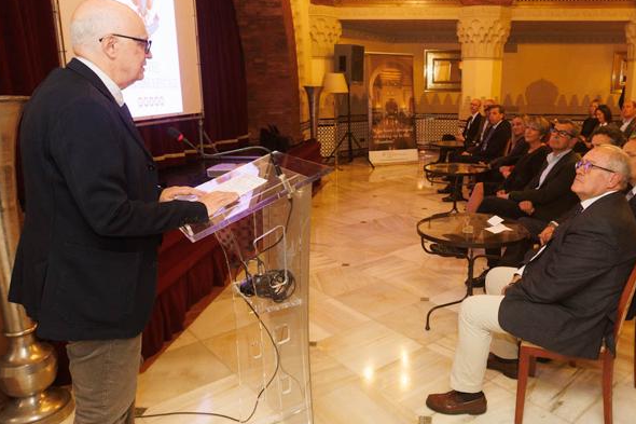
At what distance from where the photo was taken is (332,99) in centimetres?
1079

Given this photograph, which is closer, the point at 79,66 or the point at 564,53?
the point at 79,66

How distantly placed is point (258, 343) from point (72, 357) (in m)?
0.80

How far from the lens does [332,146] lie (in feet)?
36.3

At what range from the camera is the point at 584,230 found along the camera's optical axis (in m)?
2.00

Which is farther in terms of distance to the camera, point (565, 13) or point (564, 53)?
point (564, 53)

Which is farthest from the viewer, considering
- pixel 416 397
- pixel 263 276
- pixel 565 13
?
pixel 565 13

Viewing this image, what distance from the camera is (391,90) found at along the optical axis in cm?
1024

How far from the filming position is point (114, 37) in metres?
1.66

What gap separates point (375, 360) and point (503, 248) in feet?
5.17

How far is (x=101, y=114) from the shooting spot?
1.57 meters

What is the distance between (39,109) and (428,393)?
2.14 m

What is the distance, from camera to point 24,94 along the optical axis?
369 centimetres

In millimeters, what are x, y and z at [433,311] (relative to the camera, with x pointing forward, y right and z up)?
(3584, 854, -719)

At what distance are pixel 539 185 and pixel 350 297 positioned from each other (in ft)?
5.82

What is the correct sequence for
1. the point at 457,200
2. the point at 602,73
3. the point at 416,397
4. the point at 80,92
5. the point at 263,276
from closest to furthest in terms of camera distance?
1. the point at 80,92
2. the point at 263,276
3. the point at 416,397
4. the point at 457,200
5. the point at 602,73

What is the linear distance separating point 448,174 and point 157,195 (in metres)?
4.27

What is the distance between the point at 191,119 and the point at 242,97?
194cm

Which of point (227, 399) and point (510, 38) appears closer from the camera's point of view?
point (227, 399)

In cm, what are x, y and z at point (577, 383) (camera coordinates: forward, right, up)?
(261, 144, -95)

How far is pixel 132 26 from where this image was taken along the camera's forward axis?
1.67m

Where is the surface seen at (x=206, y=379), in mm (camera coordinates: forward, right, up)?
(2974, -591, -928)

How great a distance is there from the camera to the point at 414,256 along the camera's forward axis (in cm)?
480
